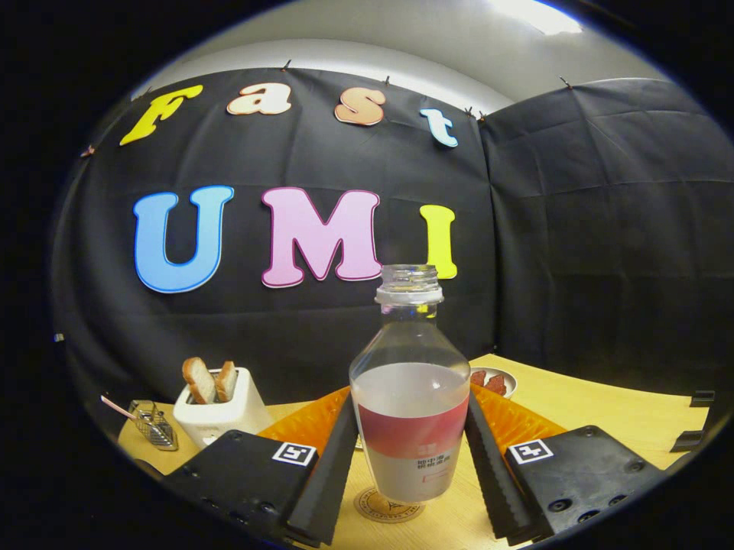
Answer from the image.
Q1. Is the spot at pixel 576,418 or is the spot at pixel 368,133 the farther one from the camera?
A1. spot at pixel 368,133

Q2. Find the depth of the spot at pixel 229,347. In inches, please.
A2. 20.4

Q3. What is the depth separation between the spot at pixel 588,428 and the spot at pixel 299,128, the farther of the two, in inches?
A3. 23.0

